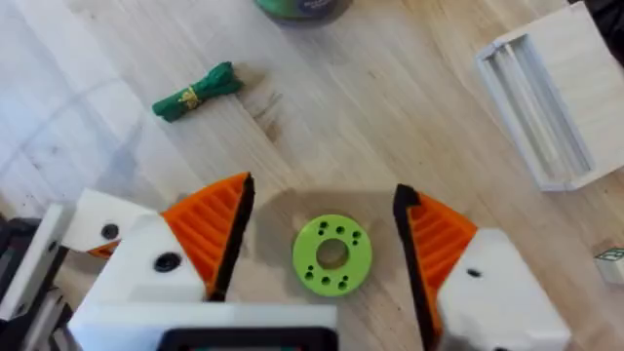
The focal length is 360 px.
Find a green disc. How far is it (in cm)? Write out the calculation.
Pixel: (332, 282)
Edges: (332, 214), (332, 295)
Span in pixels = 295 − 214 = 81 px
Real span ≈ 8.8 cm
Distance = focal length × real span / span in pixels = 360 × 8.8 / 81 = 39.1 cm
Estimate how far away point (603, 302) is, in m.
0.422
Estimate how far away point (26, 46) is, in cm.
41.6
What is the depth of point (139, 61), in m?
0.421
